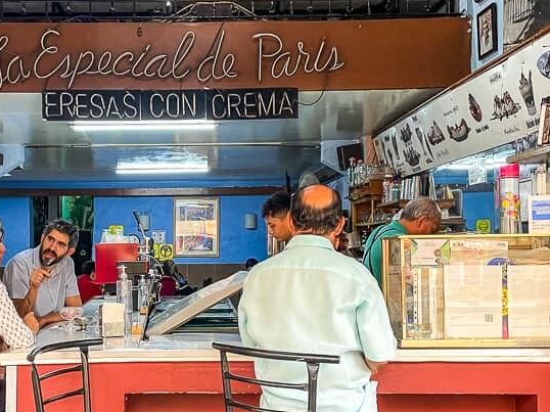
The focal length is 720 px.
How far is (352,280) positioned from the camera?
101 inches

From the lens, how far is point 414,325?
10.4ft

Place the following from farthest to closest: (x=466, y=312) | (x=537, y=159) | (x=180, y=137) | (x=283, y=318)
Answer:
(x=180, y=137) → (x=537, y=159) → (x=466, y=312) → (x=283, y=318)

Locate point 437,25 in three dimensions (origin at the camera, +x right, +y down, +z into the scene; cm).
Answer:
(125, -140, 592)

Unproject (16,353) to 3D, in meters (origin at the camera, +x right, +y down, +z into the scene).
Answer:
(-1.10, 0.63, 2.96)

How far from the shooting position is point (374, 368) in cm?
266

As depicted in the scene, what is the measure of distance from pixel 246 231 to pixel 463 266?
10.3 metres

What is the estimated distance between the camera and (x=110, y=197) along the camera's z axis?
13.2m

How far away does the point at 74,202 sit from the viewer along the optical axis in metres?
13.3

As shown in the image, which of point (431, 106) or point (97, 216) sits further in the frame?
point (97, 216)

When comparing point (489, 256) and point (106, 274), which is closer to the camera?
point (489, 256)

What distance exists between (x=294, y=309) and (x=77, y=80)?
12.0 feet

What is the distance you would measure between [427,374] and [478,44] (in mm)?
3342

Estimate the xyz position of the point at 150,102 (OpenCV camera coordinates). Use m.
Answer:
(-0.97, -0.80, 5.62)

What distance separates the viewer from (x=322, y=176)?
1066 centimetres

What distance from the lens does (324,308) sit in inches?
101

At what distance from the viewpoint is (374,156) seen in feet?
26.0

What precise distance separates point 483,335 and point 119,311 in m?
1.61

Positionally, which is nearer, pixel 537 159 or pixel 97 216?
pixel 537 159

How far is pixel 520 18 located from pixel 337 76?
141 cm

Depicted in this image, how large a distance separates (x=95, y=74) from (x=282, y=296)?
3593 millimetres

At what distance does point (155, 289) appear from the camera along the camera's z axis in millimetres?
5324

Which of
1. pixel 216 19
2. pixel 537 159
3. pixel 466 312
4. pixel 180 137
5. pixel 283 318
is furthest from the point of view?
pixel 180 137
